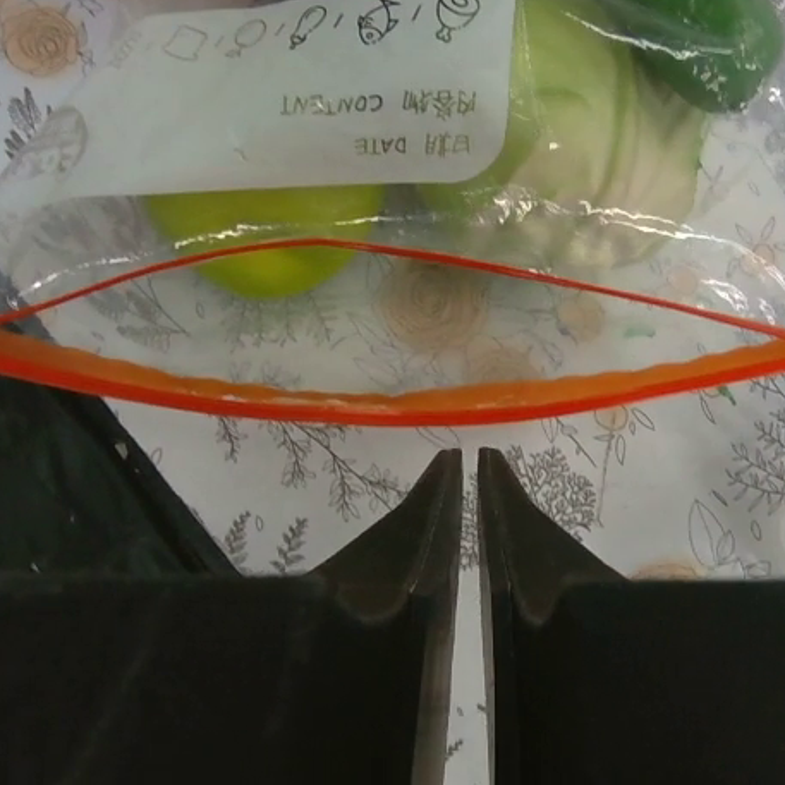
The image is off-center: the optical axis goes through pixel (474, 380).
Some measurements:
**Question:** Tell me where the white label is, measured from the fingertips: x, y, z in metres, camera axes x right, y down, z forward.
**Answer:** (-0.022, -0.090, 0.011)

